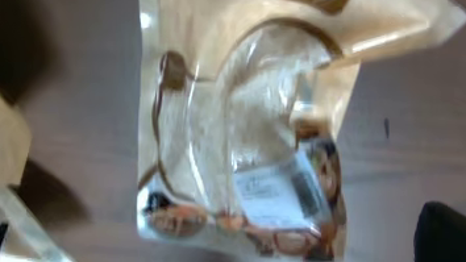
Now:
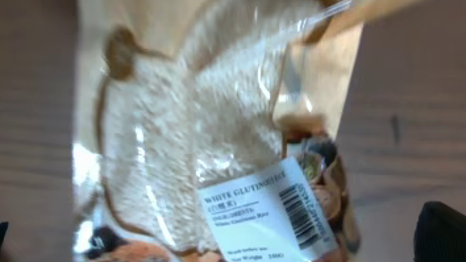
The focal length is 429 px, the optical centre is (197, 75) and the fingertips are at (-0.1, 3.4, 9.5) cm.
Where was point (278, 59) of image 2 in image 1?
[295, 77]
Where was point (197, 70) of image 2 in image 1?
[232, 86]
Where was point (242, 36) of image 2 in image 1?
[268, 62]
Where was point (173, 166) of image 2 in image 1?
[212, 155]
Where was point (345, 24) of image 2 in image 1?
[346, 62]
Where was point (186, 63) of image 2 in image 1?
[224, 81]
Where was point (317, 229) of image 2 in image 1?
[318, 205]
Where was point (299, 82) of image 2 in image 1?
[311, 94]
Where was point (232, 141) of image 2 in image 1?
[257, 139]
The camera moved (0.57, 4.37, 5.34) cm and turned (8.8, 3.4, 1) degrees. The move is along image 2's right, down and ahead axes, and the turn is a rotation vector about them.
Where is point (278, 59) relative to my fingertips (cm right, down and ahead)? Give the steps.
Match in image 1: (295, 77)
Lens distortion: small
Without the rotation = (295, 77) rotated by (-8.8, -3.4, -1) degrees = (270, 142)
Shift in y = 142 - 59 = 83 px
Pixels from centre = 142 - 75 = 67 px
Depth = (focal length × move down - pixels from centre × move ahead) / shift = (429 × 4.37 - 67 × 5.34) / 83 = (1874.73 - 357.78) / 83 = 1516.95 / 83 = 18.3 cm
Right of the camera = (x - centre x) × depth / focal length = (278 - 197) × 18.3 / 429 = 3.5 cm
Down from the camera = (y - centre y) × depth / focal length = (59 - 75) × 18.3 / 429 = -0.7 cm
From the fingertips = (right, down, depth) - fingertips = (3.5, -0.7, 18.3) - (-0.1, 3.4, 9.5) = (3.6, -4.1, 8.8) cm
Would the fingertips close on that exact spot? no
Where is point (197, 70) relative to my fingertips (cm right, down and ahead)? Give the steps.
Match in image 1: (232, 86)
Lens distortion: small
Without the rotation = (232, 86) rotated by (-8.8, -3.4, -1) degrees = (208, 152)
Shift in y = 152 - 70 = 82 px
Pixels from centre = 152 - 75 = 77 px
Depth = (focal length × move down - pixels from centre × move ahead) / shift = (429 × 4.37 - 77 × 5.34) / 82 = (1874.73 - 411.18) / 82 = 1463.55 / 82 = 17.8 cm
Right of the camera = (x - centre x) × depth / focal length = (197 - 197) × 17.8 / 429 = 0.0 cm
Down from the camera = (y - centre y) × depth / focal length = (70 - 75) × 17.8 / 429 = -0.2 cm
From the fingertips = (right, down, depth) - fingertips = (0.0, -0.2, 17.8) - (-0.1, 3.4, 9.5) = (0.1, -3.6, 8.3) cm
Would the fingertips close on that exact spot? no
